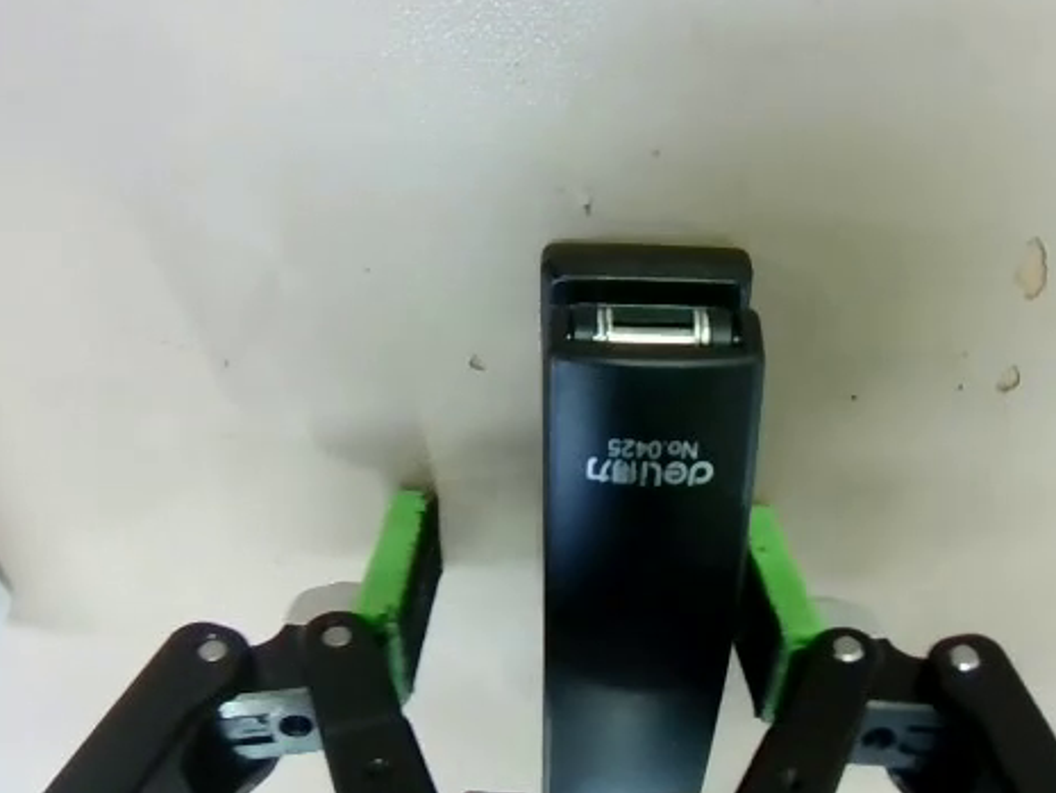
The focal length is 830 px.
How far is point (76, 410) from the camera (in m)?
0.144
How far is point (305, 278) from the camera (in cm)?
12.5
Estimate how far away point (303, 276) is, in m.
0.125
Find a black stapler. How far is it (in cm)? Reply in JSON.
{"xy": [643, 519], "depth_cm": 10.7}
